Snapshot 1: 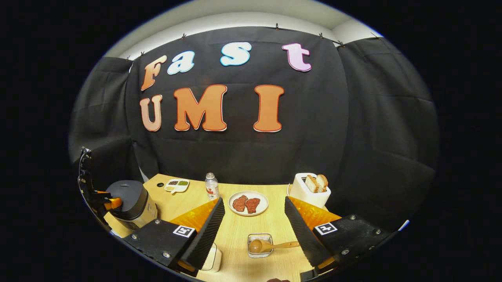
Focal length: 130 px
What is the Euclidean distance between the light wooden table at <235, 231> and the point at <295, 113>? 74.2cm
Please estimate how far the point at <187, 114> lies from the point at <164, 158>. 44.7cm
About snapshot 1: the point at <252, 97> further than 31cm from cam yes
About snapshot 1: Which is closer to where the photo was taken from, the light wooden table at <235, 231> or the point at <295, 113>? the light wooden table at <235, 231>
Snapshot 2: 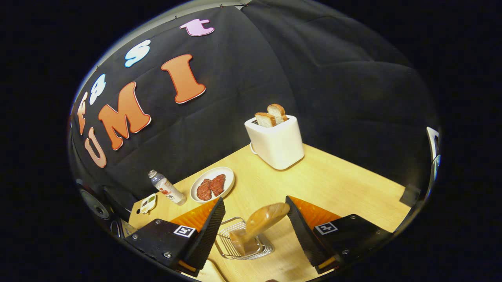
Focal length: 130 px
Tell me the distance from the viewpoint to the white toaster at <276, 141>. 32.3cm
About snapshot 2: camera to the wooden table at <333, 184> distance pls 24.8cm
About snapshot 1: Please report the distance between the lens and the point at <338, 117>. 67.5cm
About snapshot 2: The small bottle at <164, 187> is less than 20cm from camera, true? no
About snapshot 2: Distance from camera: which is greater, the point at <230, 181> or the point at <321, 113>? the point at <321, 113>
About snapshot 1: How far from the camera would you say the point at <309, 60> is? 60.4cm
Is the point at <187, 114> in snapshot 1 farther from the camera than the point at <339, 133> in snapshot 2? yes
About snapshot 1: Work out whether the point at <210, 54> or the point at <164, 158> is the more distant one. the point at <164, 158>
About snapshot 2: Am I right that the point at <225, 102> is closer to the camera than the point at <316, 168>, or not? no
